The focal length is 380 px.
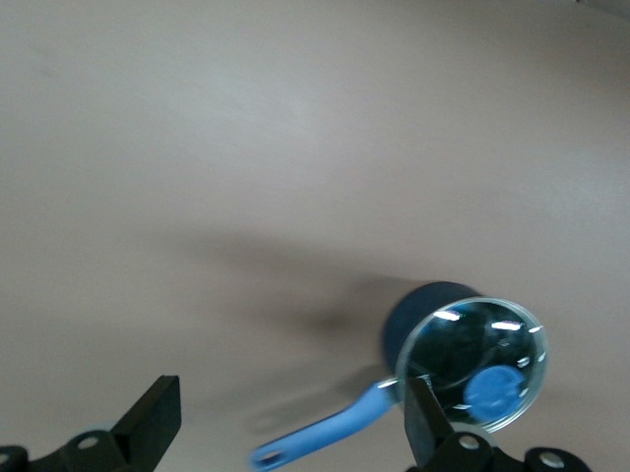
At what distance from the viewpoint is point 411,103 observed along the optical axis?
1.486 ft

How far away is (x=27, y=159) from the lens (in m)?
0.42

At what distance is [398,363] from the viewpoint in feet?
1.38

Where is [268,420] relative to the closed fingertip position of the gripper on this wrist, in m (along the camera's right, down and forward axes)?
(-0.056, 0.176, 0.337)

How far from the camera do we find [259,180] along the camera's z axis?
450mm

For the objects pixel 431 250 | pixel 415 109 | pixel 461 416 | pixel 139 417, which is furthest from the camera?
pixel 431 250

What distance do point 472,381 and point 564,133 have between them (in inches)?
13.07

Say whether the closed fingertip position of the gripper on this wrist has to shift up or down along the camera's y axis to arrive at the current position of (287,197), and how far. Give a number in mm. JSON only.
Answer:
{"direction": "up", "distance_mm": 114}

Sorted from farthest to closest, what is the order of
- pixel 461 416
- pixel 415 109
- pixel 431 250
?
pixel 431 250 → pixel 415 109 → pixel 461 416

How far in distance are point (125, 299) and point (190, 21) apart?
12.89 inches

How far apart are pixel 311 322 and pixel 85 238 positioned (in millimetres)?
286

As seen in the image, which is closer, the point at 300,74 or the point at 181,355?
the point at 300,74

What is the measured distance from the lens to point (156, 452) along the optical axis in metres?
0.13

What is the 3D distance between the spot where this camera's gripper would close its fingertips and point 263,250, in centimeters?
30.9

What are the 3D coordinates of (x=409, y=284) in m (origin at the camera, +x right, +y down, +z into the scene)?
(0.118, 0.057, 0.491)

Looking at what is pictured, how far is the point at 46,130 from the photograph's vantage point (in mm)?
416

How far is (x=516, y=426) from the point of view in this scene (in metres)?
0.54

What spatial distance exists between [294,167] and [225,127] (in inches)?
3.57

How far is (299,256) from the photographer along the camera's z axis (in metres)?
0.47

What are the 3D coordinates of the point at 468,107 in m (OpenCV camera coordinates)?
(0.182, -0.161, 0.460)

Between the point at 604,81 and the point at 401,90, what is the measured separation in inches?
10.27

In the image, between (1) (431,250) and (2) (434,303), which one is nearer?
(2) (434,303)

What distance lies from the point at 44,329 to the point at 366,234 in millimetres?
404

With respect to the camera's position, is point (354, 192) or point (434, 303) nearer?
point (434, 303)

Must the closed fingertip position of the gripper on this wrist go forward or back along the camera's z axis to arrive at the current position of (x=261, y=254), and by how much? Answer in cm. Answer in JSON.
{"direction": "forward", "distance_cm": 30.0}

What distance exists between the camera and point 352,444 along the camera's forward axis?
521mm

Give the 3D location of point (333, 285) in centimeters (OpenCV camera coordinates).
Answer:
(1.9, 5.7, 48.0)
